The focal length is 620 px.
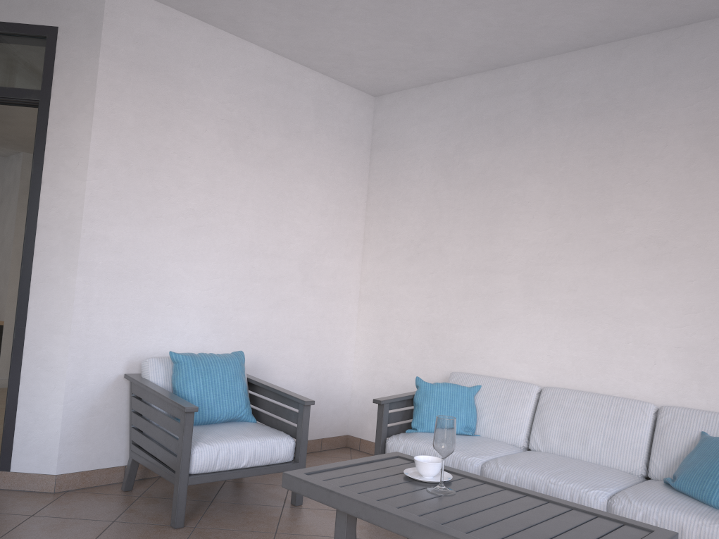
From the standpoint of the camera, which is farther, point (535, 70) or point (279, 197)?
point (279, 197)

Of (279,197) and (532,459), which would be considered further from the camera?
(279,197)

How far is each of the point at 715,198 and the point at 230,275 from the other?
9.70 ft

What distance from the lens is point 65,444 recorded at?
11.4 feet

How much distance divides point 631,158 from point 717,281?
0.87 metres

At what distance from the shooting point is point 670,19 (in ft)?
11.5

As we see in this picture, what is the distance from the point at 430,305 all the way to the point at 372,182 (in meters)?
1.20

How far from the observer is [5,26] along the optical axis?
3.55 metres

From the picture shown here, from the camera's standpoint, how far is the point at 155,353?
3.84 metres

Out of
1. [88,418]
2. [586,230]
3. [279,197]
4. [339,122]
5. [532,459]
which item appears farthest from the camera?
[339,122]

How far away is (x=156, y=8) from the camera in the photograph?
3801 millimetres

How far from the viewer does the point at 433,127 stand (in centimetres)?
477

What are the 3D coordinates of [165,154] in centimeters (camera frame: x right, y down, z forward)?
(-120, -71, 386)

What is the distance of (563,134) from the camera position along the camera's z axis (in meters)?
4.03

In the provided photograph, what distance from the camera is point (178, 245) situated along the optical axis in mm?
3937

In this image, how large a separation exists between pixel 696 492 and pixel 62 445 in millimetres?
3204

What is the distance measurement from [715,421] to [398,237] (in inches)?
99.7

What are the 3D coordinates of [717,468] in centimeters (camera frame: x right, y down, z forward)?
(157, 87, 274)

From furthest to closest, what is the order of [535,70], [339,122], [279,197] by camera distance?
[339,122] → [279,197] → [535,70]

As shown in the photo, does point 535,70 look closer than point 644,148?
No

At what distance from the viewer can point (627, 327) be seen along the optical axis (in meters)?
3.64

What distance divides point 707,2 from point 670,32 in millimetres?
324

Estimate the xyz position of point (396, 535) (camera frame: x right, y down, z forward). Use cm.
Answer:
(19, 136, 321)
